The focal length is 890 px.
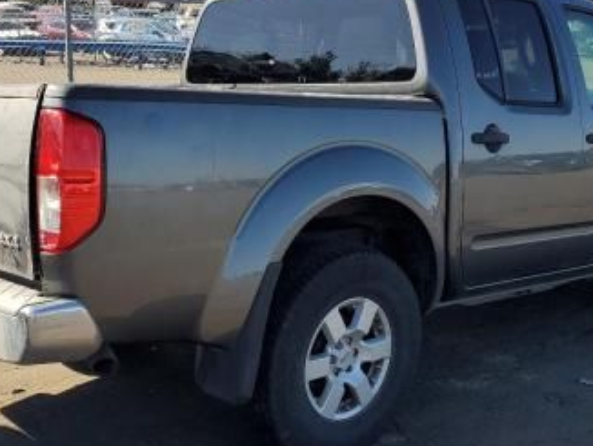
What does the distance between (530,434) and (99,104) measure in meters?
2.51

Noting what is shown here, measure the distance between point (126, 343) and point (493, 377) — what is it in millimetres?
2378

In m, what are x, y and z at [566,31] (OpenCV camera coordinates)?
(1.46, -1.03, 4.84)

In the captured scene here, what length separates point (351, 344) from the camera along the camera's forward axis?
379 cm

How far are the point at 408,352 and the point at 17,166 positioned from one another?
6.18ft

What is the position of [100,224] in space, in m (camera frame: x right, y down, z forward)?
(-0.64, 0.01, 2.94)

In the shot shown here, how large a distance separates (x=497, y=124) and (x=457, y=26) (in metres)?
0.50

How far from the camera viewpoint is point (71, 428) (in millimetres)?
4050

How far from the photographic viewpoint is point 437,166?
402cm

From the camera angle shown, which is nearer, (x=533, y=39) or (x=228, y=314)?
(x=228, y=314)

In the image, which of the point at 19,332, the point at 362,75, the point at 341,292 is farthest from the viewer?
the point at 362,75

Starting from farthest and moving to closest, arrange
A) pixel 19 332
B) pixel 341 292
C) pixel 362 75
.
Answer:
pixel 362 75 → pixel 341 292 → pixel 19 332

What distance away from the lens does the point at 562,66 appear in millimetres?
4762

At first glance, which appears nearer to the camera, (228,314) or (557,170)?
(228,314)

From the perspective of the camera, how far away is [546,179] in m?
4.56

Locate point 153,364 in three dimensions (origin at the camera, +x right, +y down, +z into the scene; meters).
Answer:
(-0.77, 0.76, 4.80)

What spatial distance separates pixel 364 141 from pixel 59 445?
1.86 meters

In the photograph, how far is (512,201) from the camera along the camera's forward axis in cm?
440

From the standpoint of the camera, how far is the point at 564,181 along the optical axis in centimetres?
467

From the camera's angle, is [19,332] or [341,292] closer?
[19,332]

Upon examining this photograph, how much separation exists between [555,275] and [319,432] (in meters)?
1.87

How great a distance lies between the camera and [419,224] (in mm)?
4041

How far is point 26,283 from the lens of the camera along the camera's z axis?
3093 millimetres
